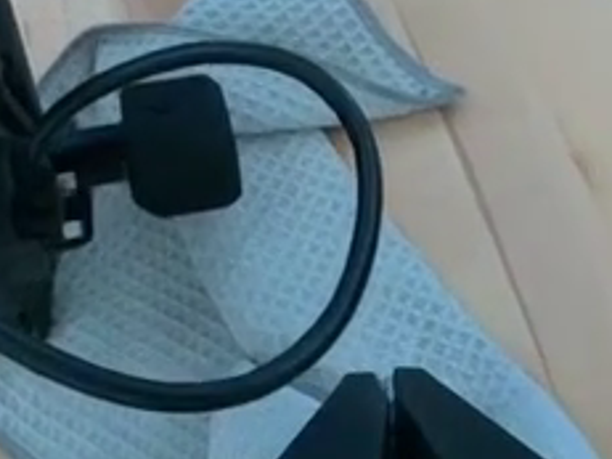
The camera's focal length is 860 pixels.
Input: Out of pixel (393, 261) and pixel (19, 176), which is closer in? Reply in plain English.
Output: Pixel (19, 176), it seems.
Input: How much deeper does pixel (435, 253) sit in the image than pixel (14, 237)? Reply in plain English.
Output: Depth difference is 11.2 centimetres.
Input: How far away from the viewer does pixel (525, 94) sit? Reply in plain English.
Output: It's 37.3 centimetres away.
Input: Find the distance between pixel (128, 412) and the camera. Reply in plain English.
Output: Roughly 34.8 centimetres from the viewpoint.
Input: What's the length of the vector from pixel (393, 261) to pixel (14, 237)? Reply in plain English.
Output: About 15.9 centimetres apart.
Input: What's the 3D distance pixel (435, 253) to pixel (19, 176)? Reply in plain English.
Output: Around 17.4 centimetres, point to point.
Input: What distance separates pixel (562, 237) from the camera? Reply in plain English.
Output: 34.6 centimetres from the camera.
